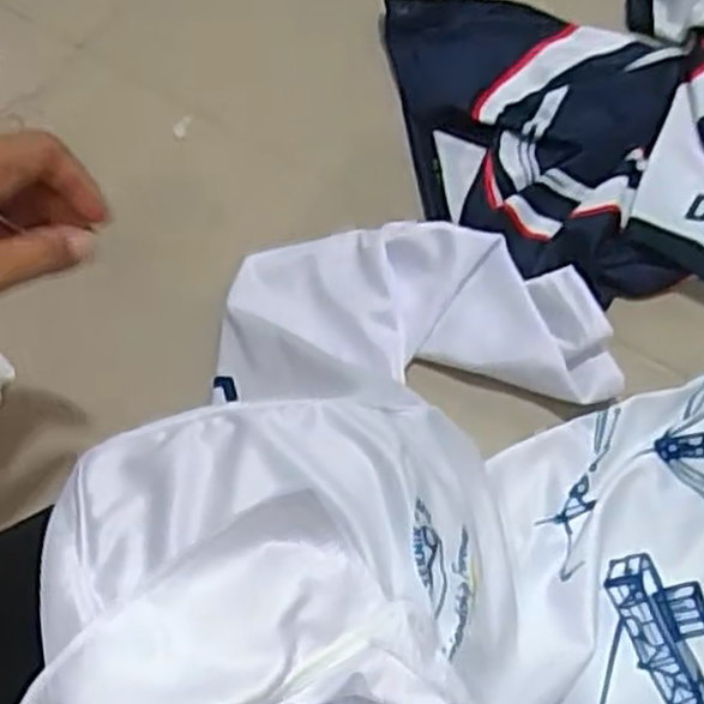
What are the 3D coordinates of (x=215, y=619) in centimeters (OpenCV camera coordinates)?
(-6.0, 11.7, 39.8)

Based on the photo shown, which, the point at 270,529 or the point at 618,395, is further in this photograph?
the point at 618,395

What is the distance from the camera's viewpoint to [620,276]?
0.687 meters

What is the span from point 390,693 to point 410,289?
0.334m

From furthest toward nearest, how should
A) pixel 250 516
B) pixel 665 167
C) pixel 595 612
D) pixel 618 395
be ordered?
pixel 665 167, pixel 618 395, pixel 595 612, pixel 250 516

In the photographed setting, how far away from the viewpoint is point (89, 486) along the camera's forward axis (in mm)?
452

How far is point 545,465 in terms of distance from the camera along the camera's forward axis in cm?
61.4

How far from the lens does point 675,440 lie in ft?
2.026

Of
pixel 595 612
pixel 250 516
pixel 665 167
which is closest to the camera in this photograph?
pixel 250 516

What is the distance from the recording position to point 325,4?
2.695 feet

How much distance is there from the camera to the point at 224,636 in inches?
15.55

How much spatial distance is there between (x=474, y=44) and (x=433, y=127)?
0.301 feet

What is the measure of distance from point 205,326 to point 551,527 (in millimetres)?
304

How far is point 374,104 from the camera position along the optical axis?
30.99 inches

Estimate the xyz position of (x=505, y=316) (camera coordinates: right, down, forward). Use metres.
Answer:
(0.106, -0.021, 0.662)

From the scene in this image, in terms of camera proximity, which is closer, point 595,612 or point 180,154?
point 595,612

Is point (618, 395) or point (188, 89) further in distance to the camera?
point (188, 89)

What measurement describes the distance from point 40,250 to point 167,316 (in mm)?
240

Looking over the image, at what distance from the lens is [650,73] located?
776mm

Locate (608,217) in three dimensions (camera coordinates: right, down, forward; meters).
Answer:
(0.182, -0.090, 0.693)

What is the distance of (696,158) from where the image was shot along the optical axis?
726mm

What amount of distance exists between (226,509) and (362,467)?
7.4cm

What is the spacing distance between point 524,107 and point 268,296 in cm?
26.5
